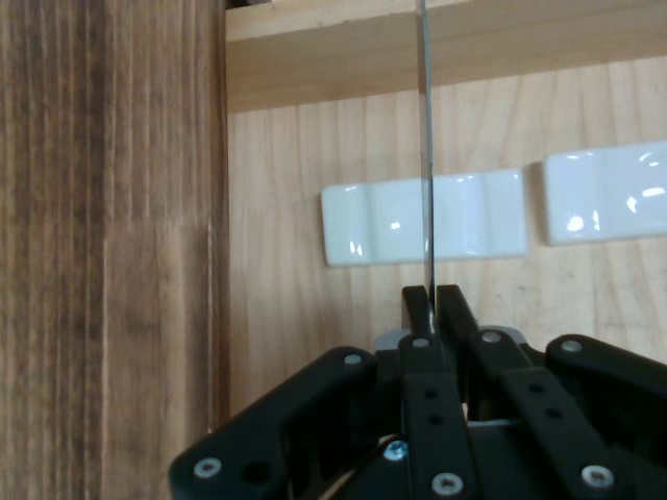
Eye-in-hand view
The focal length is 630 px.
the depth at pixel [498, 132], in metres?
0.333 meters

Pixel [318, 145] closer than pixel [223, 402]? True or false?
false

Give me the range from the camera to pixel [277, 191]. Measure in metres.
0.363 meters

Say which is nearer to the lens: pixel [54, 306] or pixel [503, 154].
pixel [54, 306]

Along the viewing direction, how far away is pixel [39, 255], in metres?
0.275 meters

